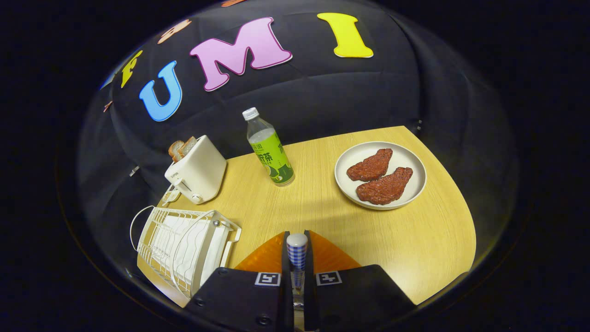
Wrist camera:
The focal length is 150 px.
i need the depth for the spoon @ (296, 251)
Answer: 8.7 centimetres.
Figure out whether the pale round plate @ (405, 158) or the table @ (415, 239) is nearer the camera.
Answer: The table.
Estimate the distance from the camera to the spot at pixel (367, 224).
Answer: 22.3 centimetres.
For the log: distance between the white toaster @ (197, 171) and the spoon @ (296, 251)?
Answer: 38.1 centimetres.
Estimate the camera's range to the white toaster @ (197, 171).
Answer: 34.2 centimetres.
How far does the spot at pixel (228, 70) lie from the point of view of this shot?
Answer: 37.3 centimetres.
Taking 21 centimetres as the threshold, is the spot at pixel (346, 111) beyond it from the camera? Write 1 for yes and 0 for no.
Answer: 1
